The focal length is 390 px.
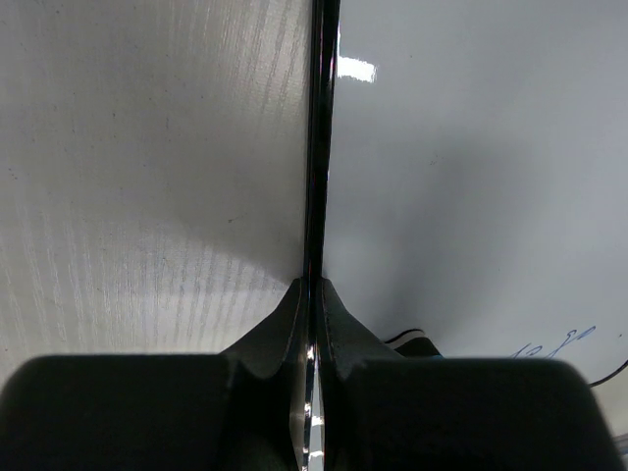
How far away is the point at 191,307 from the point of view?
5.51 inches

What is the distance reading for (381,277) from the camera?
6.38 inches

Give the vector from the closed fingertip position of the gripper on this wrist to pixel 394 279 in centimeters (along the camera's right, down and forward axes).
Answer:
(3.5, -0.1, 1.6)

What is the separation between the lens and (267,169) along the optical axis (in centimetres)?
11.8

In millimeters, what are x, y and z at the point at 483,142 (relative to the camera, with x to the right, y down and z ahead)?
(60, -36, 138)

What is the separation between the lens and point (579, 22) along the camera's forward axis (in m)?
0.12

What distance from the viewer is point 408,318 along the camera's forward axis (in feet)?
0.61

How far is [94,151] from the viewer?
99mm

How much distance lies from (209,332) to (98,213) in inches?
2.48

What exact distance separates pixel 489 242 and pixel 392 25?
0.11 metres

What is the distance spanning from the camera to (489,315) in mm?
208

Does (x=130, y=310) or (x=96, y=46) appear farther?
(x=130, y=310)

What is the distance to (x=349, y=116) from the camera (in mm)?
116

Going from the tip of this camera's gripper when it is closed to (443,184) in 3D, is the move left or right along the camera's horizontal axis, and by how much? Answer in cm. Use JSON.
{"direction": "right", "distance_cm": 4.9}

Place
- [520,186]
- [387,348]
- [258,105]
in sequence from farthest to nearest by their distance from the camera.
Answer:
[520,186], [258,105], [387,348]

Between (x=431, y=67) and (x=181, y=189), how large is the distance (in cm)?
8.3

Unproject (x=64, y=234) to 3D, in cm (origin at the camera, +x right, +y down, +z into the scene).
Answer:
(-7.2, -0.2, 10.9)

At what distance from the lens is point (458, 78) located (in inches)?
4.74

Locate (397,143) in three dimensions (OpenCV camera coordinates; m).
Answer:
(0.027, -0.032, 0.126)

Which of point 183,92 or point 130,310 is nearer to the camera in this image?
point 183,92

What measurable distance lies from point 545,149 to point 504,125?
0.03 m

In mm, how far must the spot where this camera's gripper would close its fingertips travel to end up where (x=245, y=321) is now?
30

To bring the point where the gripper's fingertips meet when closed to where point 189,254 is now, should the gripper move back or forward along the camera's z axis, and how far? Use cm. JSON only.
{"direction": "back", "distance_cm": 2.3}

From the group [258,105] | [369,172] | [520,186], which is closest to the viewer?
[258,105]

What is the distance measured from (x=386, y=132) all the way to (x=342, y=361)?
78 millimetres

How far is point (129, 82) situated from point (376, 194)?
83mm

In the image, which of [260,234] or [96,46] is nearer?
[96,46]
